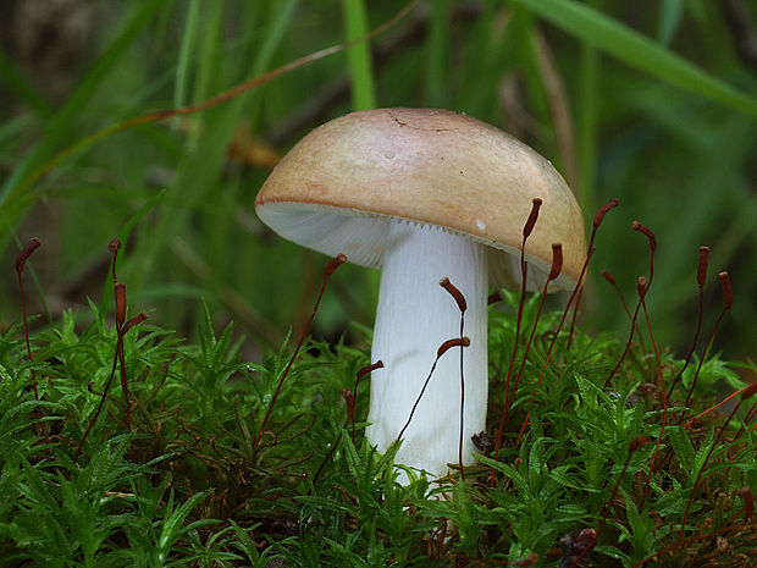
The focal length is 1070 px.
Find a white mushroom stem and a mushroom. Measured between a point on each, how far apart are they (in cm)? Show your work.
White mushroom stem: at (420, 342), depth ~ 15.0 cm
Mushroom: at (424, 241), depth ~ 15.2 cm
Difference across the image ~ 1.4 cm
Depth difference = 15.2 - 15.0 = 0.2 cm
Total distance = sqrt(difference across the image**2 + depth difference**2) = sqrt(1.4**2 + 0.2**2) = 1.4 cm
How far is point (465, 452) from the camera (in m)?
0.150
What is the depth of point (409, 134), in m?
0.140
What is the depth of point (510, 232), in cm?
13.5
